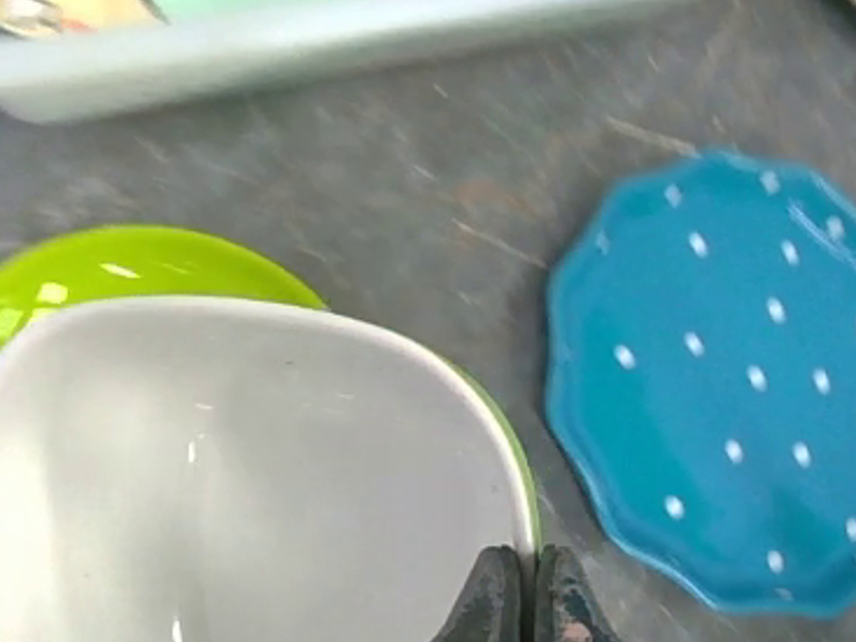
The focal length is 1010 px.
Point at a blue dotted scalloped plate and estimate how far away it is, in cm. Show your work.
Position in the image: (749, 370)
Edge pixels: (747, 611), (758, 163)
Apparent span = sqrt((758 - 747)**2 + (611 - 163)**2) = 448 px
True span ~ 19.1 cm
Distance = focal length * true span / apparent span = 1010 * 19.1 / 448 = 43.1 cm
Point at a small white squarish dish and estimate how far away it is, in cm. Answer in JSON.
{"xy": [241, 479], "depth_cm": 17.0}
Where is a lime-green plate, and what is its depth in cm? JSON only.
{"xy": [124, 262], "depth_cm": 34.0}
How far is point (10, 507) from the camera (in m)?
0.159
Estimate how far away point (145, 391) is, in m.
0.163
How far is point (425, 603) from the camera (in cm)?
16.8
